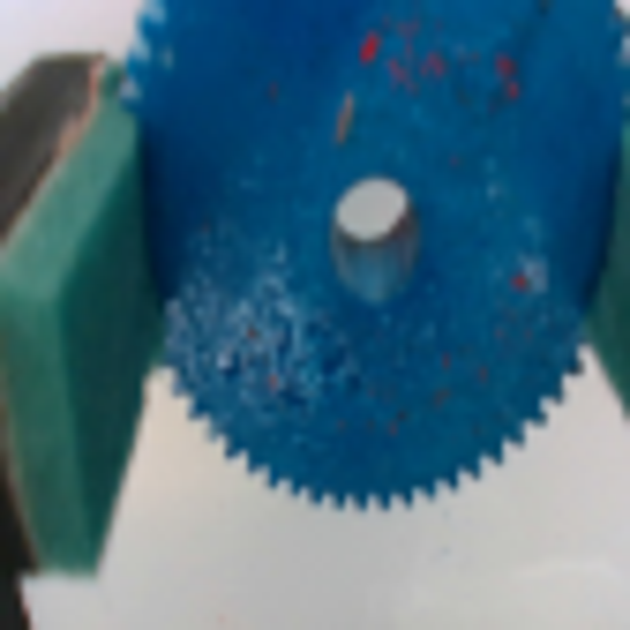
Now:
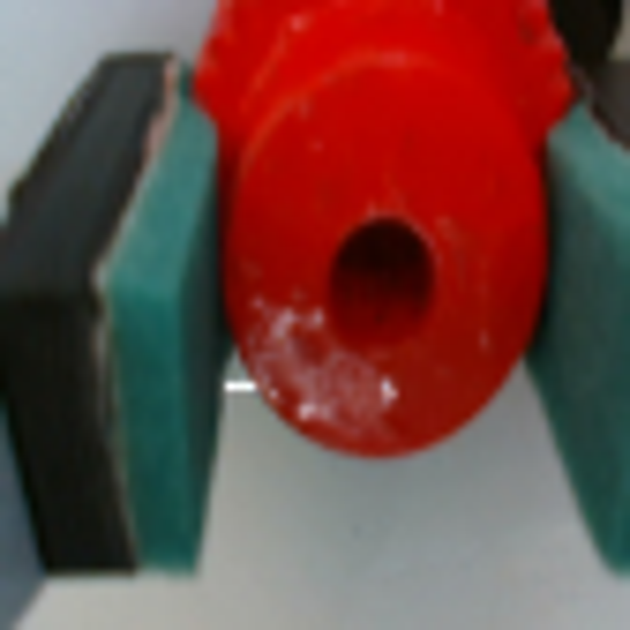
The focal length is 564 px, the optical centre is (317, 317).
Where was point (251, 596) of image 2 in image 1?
out of view
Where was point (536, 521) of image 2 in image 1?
out of view
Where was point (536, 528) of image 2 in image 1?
out of view
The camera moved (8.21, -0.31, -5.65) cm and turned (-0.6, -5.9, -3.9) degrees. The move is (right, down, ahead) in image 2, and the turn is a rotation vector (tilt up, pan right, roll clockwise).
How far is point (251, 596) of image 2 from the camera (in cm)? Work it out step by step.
Same point in image 1: out of view, so can't triangulate
Estimated depth ≈ 35.2 cm
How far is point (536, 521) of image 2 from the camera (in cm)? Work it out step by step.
Same point in image 1: out of view, so can't triangulate
Estimated depth ≈ 31.5 cm
